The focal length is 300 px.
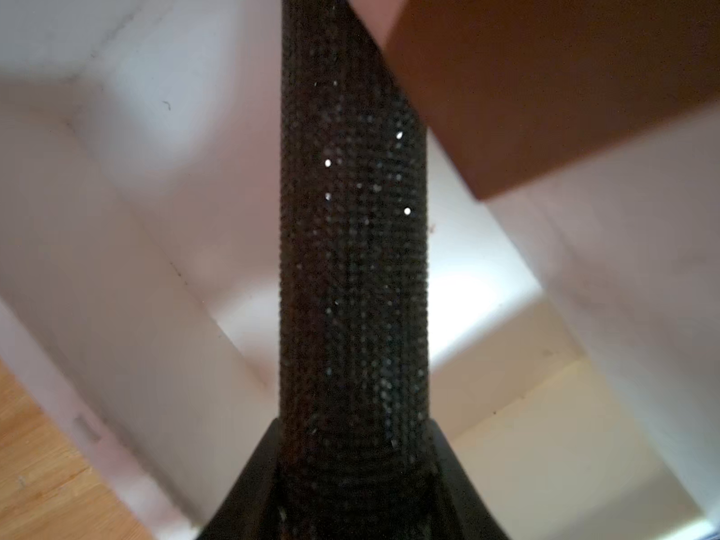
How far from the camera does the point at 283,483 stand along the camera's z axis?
0.207 feet

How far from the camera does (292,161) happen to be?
2.64 inches

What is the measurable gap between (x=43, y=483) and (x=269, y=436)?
342 millimetres

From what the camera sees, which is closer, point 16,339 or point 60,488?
point 16,339

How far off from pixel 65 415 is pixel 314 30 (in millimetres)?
114

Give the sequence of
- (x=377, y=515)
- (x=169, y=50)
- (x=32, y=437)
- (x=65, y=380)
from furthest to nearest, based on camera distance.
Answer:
(x=32, y=437)
(x=169, y=50)
(x=65, y=380)
(x=377, y=515)

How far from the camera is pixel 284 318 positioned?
0.065m

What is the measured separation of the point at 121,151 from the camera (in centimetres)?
13.1

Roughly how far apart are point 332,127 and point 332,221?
1.9 centimetres

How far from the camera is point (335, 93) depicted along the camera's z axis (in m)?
0.063

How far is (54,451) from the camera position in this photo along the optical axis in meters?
0.251

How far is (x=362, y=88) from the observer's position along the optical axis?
6.3 cm

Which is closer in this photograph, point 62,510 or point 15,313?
point 15,313

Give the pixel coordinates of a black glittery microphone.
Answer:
(354,233)

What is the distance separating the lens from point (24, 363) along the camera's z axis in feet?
0.257

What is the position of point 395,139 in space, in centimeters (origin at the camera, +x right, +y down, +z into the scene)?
(0.8, -2.6, 6.5)

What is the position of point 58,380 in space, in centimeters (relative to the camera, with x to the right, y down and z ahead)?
(-8.2, 2.8, 8.0)
